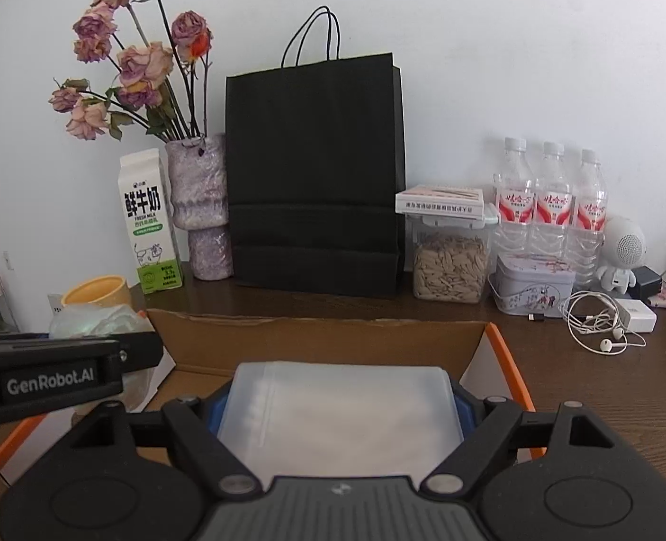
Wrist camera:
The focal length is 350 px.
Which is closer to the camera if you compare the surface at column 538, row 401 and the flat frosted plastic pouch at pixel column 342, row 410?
the flat frosted plastic pouch at pixel column 342, row 410
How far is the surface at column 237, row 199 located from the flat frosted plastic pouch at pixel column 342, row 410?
17.7 inches
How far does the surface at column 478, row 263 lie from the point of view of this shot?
16.8 inches
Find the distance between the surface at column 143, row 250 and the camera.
20.3 inches
